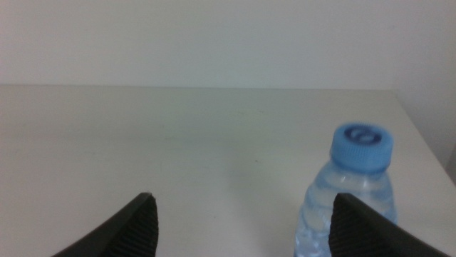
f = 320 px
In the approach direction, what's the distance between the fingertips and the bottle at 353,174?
5.1 centimetres
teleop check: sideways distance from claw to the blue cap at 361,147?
6.0 centimetres right
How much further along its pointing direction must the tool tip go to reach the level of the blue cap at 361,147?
5.0 centimetres
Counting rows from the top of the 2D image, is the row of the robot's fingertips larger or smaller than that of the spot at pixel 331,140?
larger
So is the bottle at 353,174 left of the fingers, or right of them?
right
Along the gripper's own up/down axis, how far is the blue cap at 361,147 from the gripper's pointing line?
0.5 centimetres up
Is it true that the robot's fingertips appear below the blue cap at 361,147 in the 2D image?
yes
